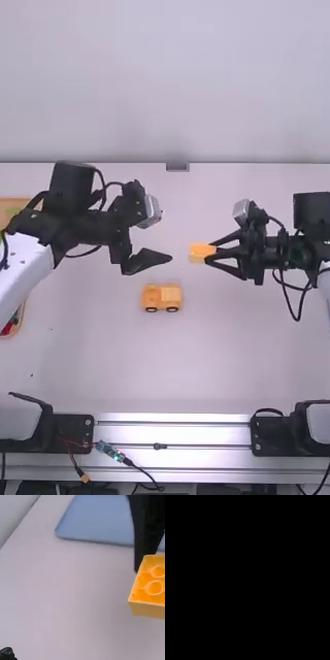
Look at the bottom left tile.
Give the lateral move that would center the gripper on the held block at 155,587. Answer in cm. Number only. Positive means right. 3.9
What is the depth gap between the gripper fingertips and the held block at 155,587, along the approach direction only, in cm? Number only. 5.1
My hand camera: how far up or down to the held block at 155,587 from my aim, in cm? Number only. Positive means down. -1.7
